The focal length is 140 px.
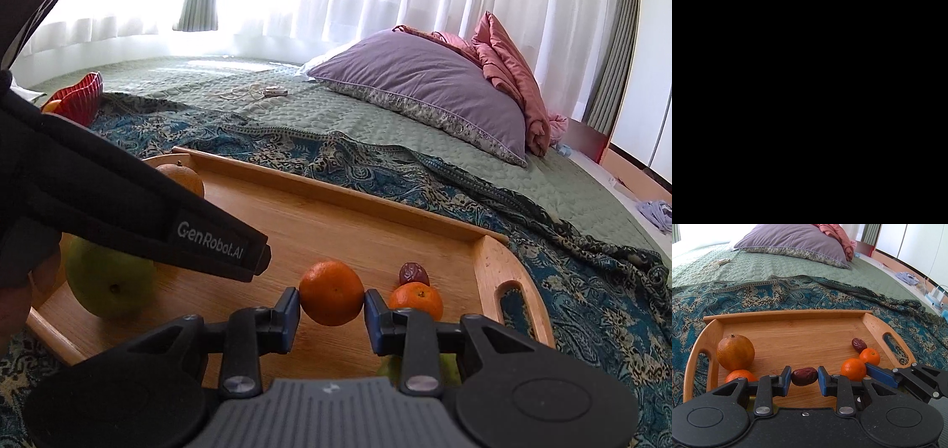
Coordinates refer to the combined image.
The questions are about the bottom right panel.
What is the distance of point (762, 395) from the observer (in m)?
0.073

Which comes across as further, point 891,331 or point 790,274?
point 790,274

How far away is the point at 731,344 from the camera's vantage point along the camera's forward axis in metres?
0.148

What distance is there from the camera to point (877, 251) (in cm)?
129.1

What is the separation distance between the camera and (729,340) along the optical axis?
15.1cm

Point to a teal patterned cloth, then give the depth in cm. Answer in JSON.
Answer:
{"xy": [748, 298], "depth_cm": 31.1}

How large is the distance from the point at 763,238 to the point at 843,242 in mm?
494

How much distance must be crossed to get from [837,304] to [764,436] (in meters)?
0.359

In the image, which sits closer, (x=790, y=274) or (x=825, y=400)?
(x=825, y=400)

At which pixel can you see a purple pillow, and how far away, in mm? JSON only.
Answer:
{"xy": [795, 239], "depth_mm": 644}

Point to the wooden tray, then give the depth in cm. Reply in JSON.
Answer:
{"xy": [787, 317], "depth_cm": 26.5}

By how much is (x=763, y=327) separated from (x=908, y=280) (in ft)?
3.666

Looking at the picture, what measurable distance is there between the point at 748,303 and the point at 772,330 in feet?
0.369

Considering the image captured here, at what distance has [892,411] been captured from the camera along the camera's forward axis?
53 millimetres

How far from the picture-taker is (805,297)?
0.354 m

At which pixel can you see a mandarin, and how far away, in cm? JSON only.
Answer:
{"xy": [869, 355], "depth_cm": 21.0}

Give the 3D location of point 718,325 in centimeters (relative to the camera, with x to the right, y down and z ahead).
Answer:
(-16.0, -1.8, 21.1)

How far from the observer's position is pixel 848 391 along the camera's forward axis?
7.9cm

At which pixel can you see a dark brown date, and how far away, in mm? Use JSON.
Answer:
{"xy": [804, 376], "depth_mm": 137}

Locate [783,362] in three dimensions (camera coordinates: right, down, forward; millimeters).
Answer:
(-38, 39, 202)

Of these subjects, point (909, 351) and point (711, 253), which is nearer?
point (909, 351)

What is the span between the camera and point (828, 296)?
371 mm
